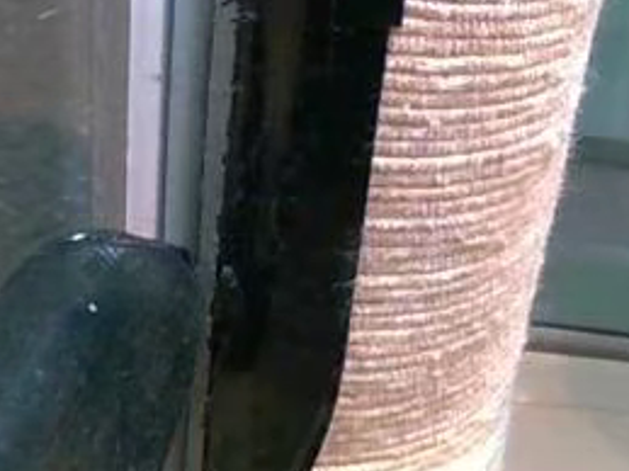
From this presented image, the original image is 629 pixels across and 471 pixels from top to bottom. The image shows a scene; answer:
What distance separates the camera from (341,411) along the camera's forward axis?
0.349 ft

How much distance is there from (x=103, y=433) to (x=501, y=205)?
4.5 centimetres

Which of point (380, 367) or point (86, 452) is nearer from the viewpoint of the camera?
point (86, 452)

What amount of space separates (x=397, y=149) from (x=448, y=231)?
1.2 cm

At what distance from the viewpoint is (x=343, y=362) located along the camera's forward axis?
0.337 feet

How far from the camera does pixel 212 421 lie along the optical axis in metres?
0.11

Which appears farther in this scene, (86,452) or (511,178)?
(511,178)

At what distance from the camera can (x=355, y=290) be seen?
3.87 inches

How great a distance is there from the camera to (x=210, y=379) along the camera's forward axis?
0.11 m

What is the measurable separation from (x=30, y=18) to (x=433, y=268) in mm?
46

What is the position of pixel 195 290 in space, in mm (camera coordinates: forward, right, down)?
(99, -11, 5)

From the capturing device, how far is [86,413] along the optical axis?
75mm

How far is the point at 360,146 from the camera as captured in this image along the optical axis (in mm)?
90

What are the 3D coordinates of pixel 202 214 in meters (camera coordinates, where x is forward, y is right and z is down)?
(0.100, -0.011, -0.002)

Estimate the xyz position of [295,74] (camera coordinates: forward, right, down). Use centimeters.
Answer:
(8.6, -0.2, -1.4)

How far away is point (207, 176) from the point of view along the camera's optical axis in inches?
3.89

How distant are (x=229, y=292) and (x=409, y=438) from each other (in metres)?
0.03

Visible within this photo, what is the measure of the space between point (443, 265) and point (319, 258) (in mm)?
14

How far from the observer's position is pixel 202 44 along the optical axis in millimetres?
97

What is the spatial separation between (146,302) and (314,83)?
24 millimetres
